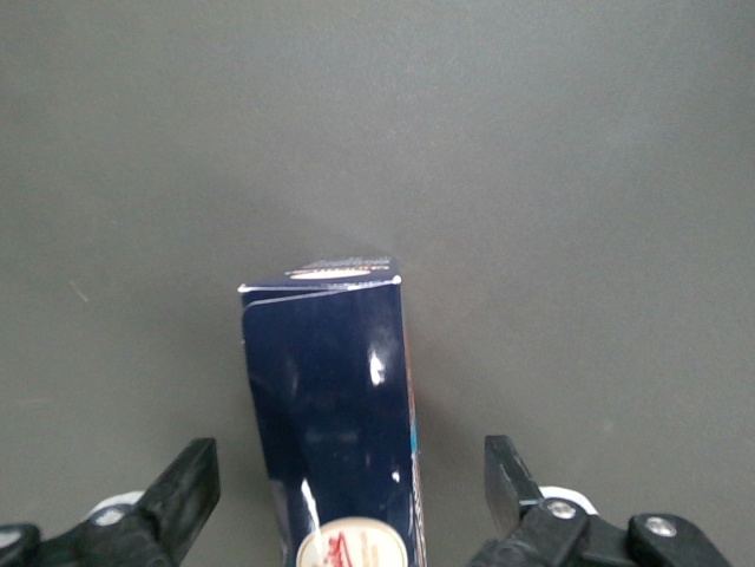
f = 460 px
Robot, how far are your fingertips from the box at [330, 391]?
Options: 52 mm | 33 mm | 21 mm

52 mm

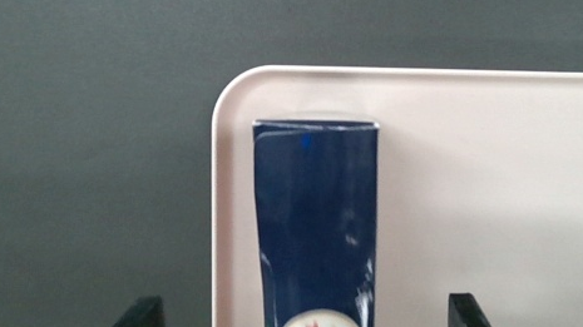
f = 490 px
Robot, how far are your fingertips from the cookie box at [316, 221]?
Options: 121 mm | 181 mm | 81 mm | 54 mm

54 mm

